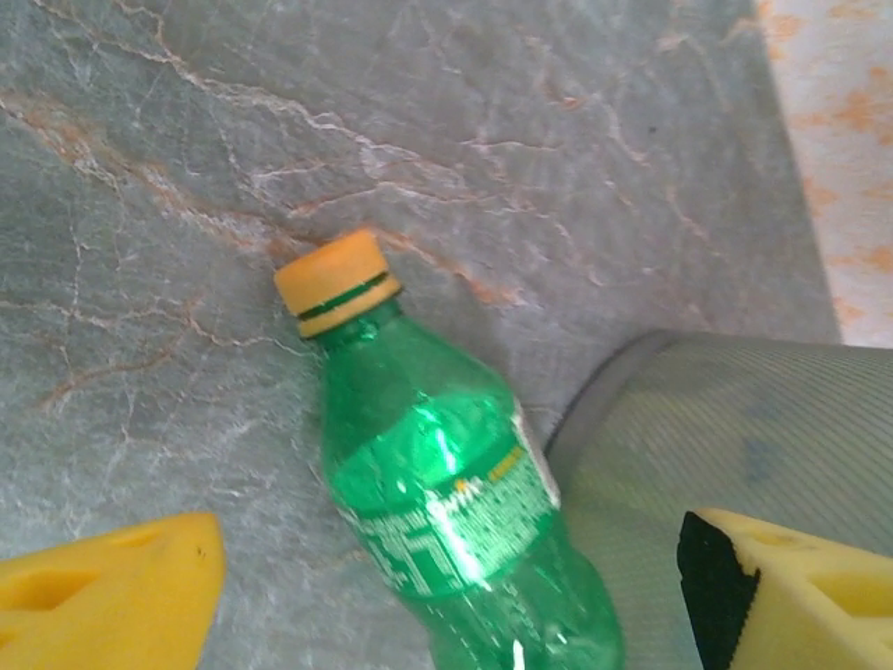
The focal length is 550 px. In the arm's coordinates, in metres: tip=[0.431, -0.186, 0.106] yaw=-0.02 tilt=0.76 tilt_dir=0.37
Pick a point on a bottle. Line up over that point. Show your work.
Bottle: pixel (447, 489)
Where the gripper would land: (249, 417)
Error right in the picture ≈ 0.028 m
Error up in the picture ≈ -0.011 m
Picture right, in the arm's axes = (cos(yaw), sin(yaw)) = (cos(-0.02), sin(-0.02)) = (1.000, -0.020)
Picture up, in the arm's axes = (-sin(yaw), cos(yaw)) = (0.020, 1.000)
Move = error right × picture right + error up × picture up = 0.028 × (1.000, -0.020) + (-0.011) × (0.020, 1.000) = (0.028, -0.012) m
Target = tip + move = (0.431, -0.186) + (0.028, -0.012) = (0.459, -0.198) m
Length of the move = √(0.028² + (-0.012)²) = 0.030 m
Lined up before moving (within 0.02 m)? 0.030 ≥ 0.02, so no
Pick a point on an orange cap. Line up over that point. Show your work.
Orange cap: pixel (332, 282)
Where the gripper would land: (249, 417)
Error right in the picture ≈ 0.013 m
Error up in the picture ≈ 0.040 m
Picture right, in the arm's axes = (cos(yaw), sin(yaw)) = (cos(-0.02), sin(-0.02)) = (1.000, -0.020)
Picture up, in the arm's axes = (-sin(yaw), cos(yaw)) = (0.020, 1.000)
Move = error right × picture right + error up × picture up = 0.013 × (1.000, -0.020) + 0.040 × (0.020, 1.000) = (0.014, 0.040) m
Target = tip + move = (0.431, -0.186) + (0.014, 0.040) = (0.445, -0.146) m
Length of the move = √(0.014² + 0.040²) = 0.042 m
Lined up before moving (within 0.02 m)? 0.042 ≥ 0.02, so no
